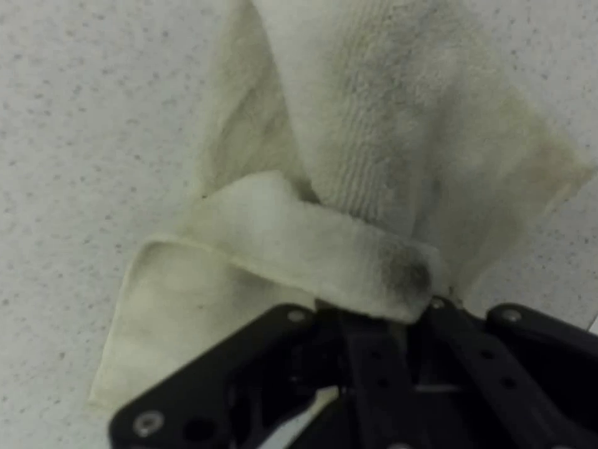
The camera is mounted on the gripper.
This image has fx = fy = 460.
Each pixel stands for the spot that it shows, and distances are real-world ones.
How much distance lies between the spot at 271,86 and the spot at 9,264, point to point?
13.1 centimeters

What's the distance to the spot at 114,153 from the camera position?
17.5 centimeters

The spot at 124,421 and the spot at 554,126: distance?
19.5 centimeters

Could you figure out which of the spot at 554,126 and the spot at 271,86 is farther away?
the spot at 554,126

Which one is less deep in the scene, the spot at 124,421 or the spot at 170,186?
the spot at 124,421

